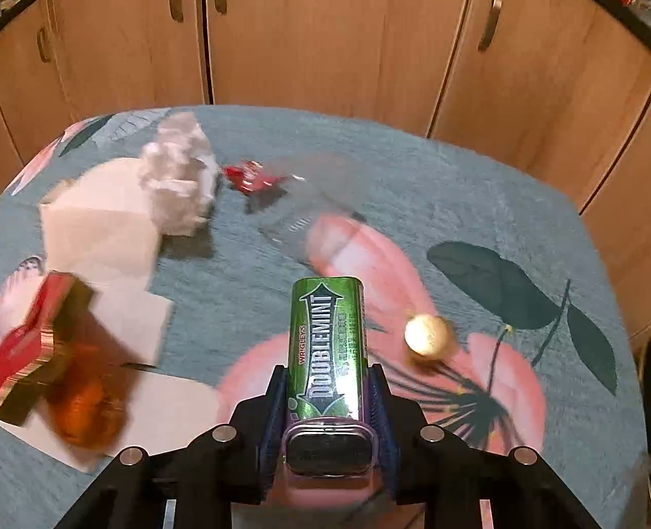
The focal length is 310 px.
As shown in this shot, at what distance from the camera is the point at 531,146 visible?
0.464 metres

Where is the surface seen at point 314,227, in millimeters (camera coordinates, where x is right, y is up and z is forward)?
(-6, 19, 159)

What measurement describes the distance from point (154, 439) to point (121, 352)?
41 millimetres

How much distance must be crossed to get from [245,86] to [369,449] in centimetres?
58.6

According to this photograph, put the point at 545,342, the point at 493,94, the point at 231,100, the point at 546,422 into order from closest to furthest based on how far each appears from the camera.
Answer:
the point at 546,422
the point at 545,342
the point at 493,94
the point at 231,100

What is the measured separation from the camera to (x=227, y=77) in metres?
0.482

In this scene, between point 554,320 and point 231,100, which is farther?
point 231,100

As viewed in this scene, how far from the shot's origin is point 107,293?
12.6cm

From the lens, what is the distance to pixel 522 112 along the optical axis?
1.379 feet

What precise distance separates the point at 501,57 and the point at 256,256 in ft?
1.647

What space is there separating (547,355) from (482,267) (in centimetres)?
5.9

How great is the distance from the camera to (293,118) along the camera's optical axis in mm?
232

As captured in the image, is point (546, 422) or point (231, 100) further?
point (231, 100)

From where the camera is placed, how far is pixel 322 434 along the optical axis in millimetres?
83

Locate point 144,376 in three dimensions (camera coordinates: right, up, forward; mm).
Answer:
(-73, -42, 104)

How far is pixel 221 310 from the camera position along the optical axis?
0.126 metres

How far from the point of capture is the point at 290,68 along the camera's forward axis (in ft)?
1.514
